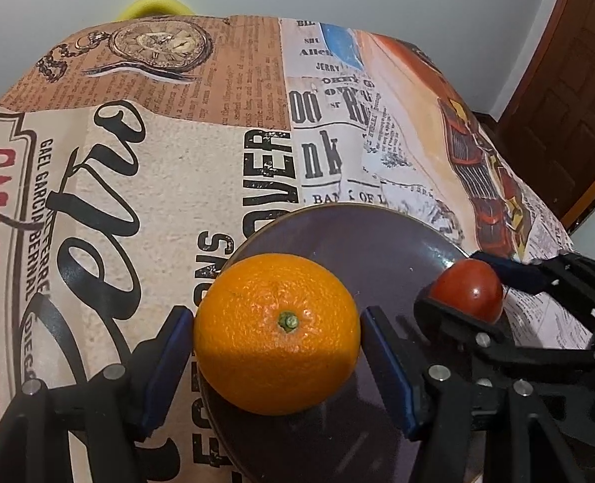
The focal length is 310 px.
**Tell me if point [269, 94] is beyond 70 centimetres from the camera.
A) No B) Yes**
A) No

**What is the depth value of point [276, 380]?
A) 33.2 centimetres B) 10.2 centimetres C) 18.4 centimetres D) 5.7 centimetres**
B) 10.2 centimetres

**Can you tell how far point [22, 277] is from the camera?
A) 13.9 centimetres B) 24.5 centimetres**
A) 13.9 centimetres

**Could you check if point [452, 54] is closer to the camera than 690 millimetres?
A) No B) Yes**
A) No

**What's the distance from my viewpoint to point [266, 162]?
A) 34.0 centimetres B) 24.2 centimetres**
B) 24.2 centimetres

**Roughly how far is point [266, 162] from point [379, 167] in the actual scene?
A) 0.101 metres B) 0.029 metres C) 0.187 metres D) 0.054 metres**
A) 0.101 metres

